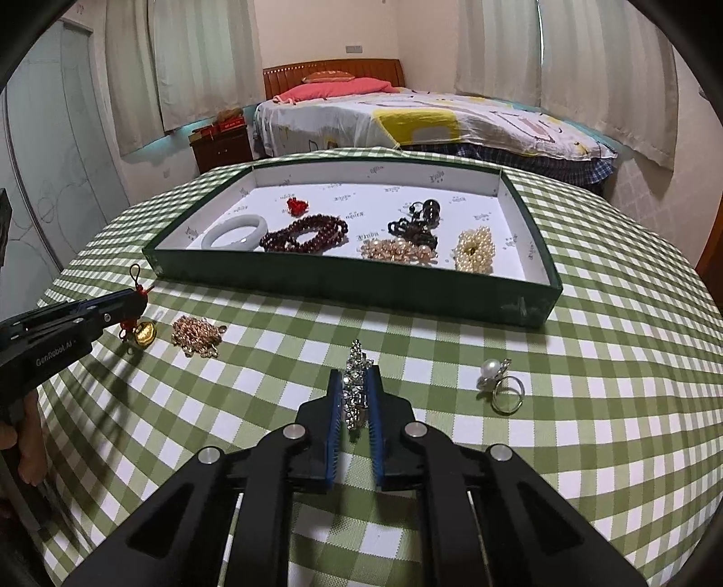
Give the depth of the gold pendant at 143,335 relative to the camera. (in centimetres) 16.0 centimetres.
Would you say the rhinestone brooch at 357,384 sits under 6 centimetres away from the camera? No.
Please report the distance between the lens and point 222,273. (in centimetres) 18.9 centimetres.
